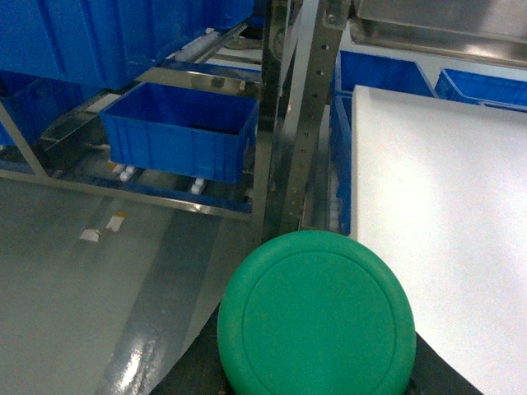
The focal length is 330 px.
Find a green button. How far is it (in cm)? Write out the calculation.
Position in the image: (314, 316)
Edge pixels: (219, 312), (412, 312)
Span in the image = 412 − 219 = 193 px
Actual span ≈ 3.9 cm
Depth = focal length × actual span ÷ span in the image = 330 × 3.9 ÷ 193 = 6.7 cm
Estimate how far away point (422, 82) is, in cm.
120.1
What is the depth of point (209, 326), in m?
0.073
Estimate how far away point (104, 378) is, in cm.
91.8
